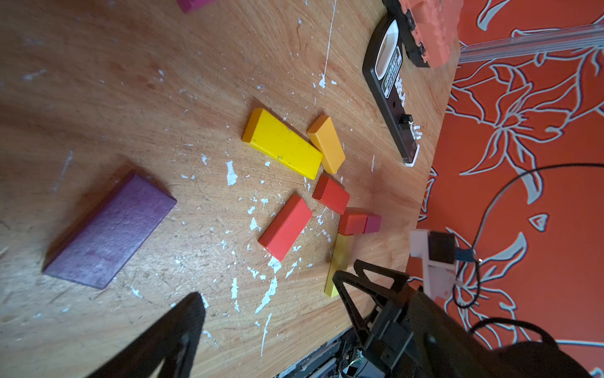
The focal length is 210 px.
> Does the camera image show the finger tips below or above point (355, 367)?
above
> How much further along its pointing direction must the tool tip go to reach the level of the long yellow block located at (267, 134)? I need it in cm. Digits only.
12
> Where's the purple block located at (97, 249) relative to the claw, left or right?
left
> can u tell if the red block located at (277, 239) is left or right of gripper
left
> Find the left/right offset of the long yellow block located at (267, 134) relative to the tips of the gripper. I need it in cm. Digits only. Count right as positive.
-3
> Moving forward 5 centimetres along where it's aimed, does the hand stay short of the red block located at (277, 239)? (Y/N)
Y
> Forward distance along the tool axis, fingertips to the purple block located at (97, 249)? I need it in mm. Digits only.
25
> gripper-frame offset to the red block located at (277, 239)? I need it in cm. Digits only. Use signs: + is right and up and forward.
(-3, -6, 10)
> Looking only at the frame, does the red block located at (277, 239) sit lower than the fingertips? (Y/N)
N
